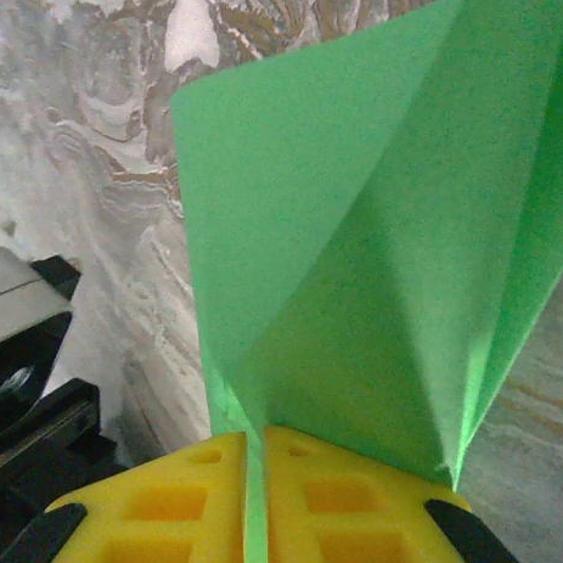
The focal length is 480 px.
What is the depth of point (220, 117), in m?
0.090
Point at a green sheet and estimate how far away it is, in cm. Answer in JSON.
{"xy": [393, 183], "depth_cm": 6.6}
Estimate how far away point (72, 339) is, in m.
0.200
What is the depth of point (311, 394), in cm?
8.4
